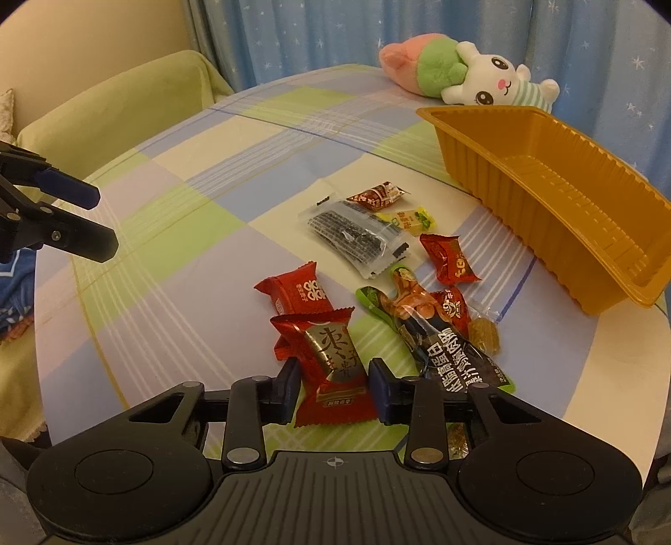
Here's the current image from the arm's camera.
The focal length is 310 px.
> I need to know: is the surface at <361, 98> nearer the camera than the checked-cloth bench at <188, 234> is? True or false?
False.
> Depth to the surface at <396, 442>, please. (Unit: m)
Around 0.154 m.
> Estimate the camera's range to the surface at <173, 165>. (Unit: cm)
Approximately 38.1 cm.
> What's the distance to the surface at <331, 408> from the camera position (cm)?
Close to 14.9 cm.
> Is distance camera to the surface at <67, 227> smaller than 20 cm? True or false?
True.
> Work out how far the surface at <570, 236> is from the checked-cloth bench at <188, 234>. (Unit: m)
That's roughly 0.320 m.
